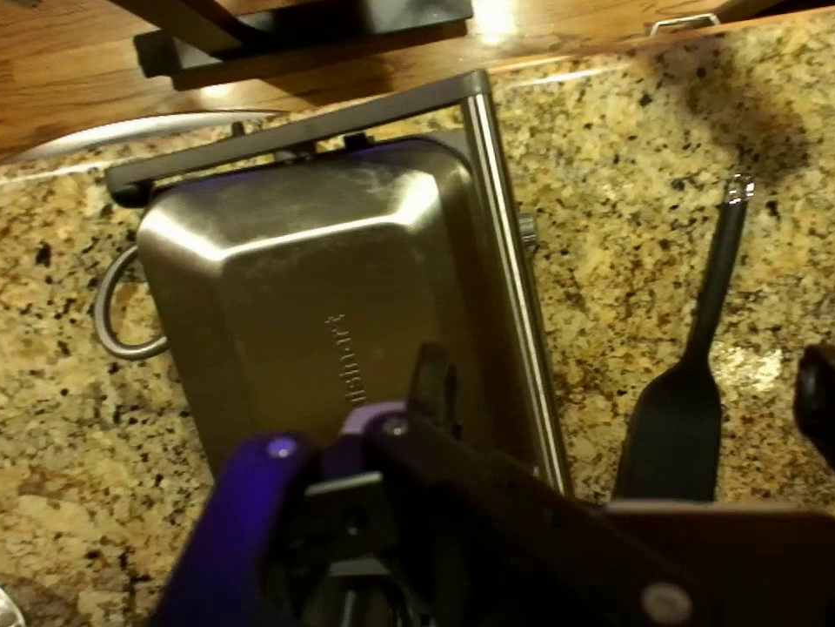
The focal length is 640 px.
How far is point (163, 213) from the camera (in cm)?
40.4
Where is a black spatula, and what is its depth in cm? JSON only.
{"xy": [673, 441], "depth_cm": 60.9}
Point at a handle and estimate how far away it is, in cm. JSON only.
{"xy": [738, 185], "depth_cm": 58.8}
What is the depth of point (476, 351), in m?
0.435
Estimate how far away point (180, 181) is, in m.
0.423
